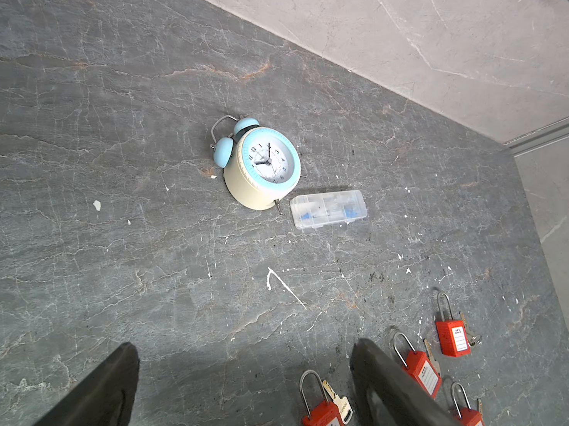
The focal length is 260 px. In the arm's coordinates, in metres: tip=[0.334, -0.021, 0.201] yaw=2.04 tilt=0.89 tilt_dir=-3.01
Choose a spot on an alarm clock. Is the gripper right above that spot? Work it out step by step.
Alarm clock: at (255, 154)
Going straight down, the gripper lands at: (171, 330)
Error right in the image ≈ 0.071 m
Error up in the image ≈ 0.175 m
Image right, in the arm's axes = (cos(yaw), sin(yaw)) = (cos(2.04), sin(2.04)) = (-0.452, 0.892)
Image up, in the arm's axes = (-sin(yaw), cos(yaw)) = (-0.892, -0.452)
Move = error right × image right + error up × image up = 0.071 × (-0.452, 0.892) + 0.175 × (-0.892, -0.452) = (-0.188, -0.016) m
Target = tip + move = (0.334, -0.021) + (-0.188, -0.016) = (0.146, -0.037) m
Length of the move = √((-0.188)² + (-0.016)²) = 0.189 m
Lined up (within 0.02 m)? 0.189 ≥ 0.02, so no
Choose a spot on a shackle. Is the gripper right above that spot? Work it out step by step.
Shackle: at (309, 371)
Going straight down, the gripper lands at: (171, 330)
Error right in the image ≈ 0.163 m
Error up in the image ≈ -0.046 m
Image right, in the arm's axes = (cos(yaw), sin(yaw)) = (cos(2.04), sin(2.04)) = (-0.452, 0.892)
Image up, in the arm's axes = (-sin(yaw), cos(yaw)) = (-0.892, -0.452)
Move = error right × image right + error up × image up = 0.163 × (-0.452, 0.892) + (-0.046) × (-0.892, -0.452) = (-0.033, 0.166) m
Target = tip + move = (0.334, -0.021) + (-0.033, 0.166) = (0.301, 0.145) m
Length of the move = √((-0.033)² + 0.166²) = 0.169 m
Lined up (within 0.02 m)? 0.169 ≥ 0.02, so no
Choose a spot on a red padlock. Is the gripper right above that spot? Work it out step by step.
Red padlock: at (451, 329)
Going straight down, the gripper lands at: (171, 330)
Error right in the image ≈ 0.412 m
Error up in the image ≈ -0.009 m
Image right, in the arm's axes = (cos(yaw), sin(yaw)) = (cos(2.04), sin(2.04)) = (-0.452, 0.892)
Image up, in the arm's axes = (-sin(yaw), cos(yaw)) = (-0.892, -0.452)
Move = error right × image right + error up × image up = 0.412 × (-0.452, 0.892) + (-0.009) × (-0.892, -0.452) = (-0.178, 0.372) m
Target = tip + move = (0.334, -0.021) + (-0.178, 0.372) = (0.156, 0.351) m
Length of the move = √((-0.178)² + 0.372²) = 0.412 m
Lined up (within 0.02 m)? 0.412 ≥ 0.02, so no
